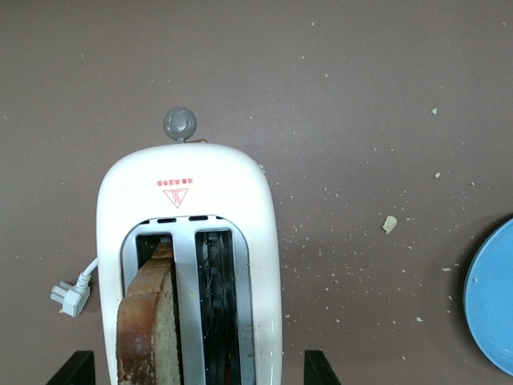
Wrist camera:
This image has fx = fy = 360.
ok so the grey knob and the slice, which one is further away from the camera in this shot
grey knob

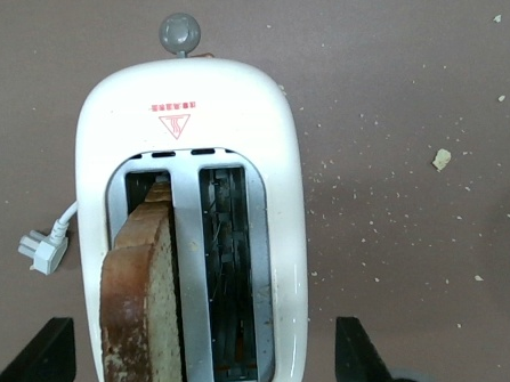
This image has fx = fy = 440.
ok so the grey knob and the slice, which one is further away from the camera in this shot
grey knob

